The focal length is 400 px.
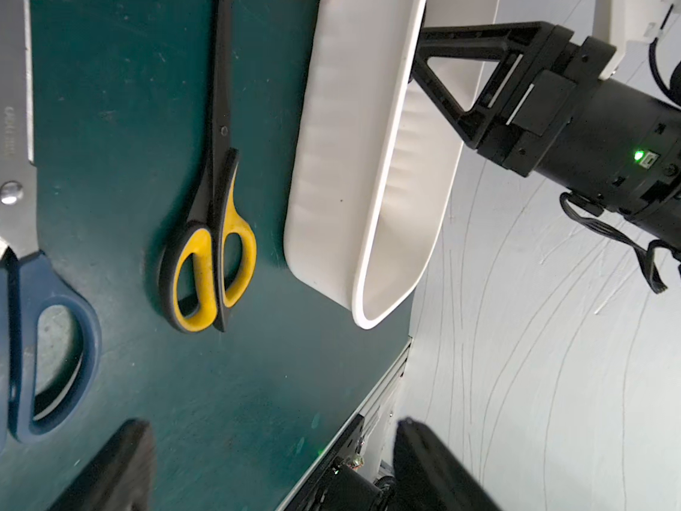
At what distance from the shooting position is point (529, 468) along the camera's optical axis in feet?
2.31

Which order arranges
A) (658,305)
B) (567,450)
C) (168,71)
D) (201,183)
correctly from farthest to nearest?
(567,450)
(658,305)
(201,183)
(168,71)

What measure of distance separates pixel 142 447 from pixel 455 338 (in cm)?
65.7

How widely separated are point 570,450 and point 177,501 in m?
0.61

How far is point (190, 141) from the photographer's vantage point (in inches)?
6.61

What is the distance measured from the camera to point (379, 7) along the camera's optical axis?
0.619 ft

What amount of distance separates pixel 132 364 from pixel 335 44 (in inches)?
7.14

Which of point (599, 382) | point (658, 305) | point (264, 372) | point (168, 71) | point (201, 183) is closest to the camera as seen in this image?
point (168, 71)

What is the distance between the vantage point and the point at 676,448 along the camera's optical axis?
0.61 m

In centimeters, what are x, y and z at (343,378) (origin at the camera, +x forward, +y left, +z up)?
(46.7, 0.1, -12.6)

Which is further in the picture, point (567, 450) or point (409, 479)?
point (567, 450)

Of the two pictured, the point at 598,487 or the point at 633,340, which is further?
the point at 598,487

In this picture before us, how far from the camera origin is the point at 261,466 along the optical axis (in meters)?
0.34

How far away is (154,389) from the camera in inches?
7.84

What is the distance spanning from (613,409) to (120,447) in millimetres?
701

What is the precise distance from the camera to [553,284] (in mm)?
622

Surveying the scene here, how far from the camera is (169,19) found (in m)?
0.14

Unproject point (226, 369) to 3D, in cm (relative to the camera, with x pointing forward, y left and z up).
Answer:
(25.2, 7.3, -6.6)

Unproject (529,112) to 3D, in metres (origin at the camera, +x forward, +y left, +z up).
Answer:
(0.212, -0.091, 0.067)

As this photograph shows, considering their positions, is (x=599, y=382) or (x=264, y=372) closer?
(x=264, y=372)

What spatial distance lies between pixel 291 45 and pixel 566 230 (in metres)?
0.51

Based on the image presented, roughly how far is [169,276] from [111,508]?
0.11 m

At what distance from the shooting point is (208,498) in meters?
0.28
